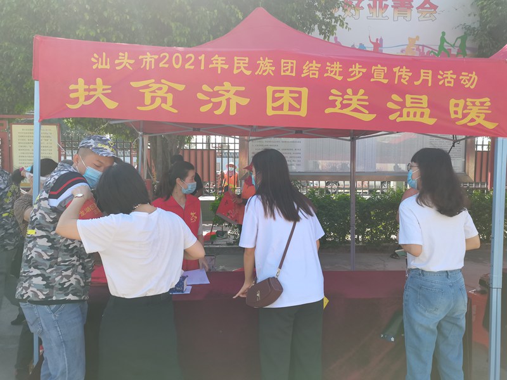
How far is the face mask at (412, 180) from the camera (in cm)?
213.0
